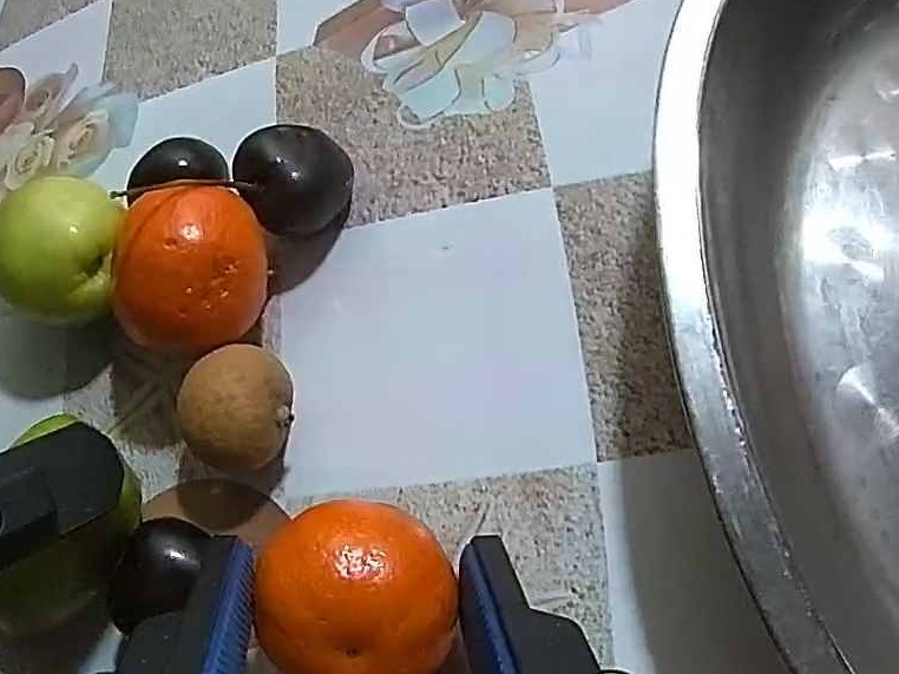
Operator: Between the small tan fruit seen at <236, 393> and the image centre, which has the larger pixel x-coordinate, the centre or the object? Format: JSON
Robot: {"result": "the centre"}
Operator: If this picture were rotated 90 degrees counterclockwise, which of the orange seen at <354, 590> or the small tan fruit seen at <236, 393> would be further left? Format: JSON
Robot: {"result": "the small tan fruit"}
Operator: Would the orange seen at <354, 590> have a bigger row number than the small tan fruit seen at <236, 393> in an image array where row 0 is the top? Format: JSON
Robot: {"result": "yes"}
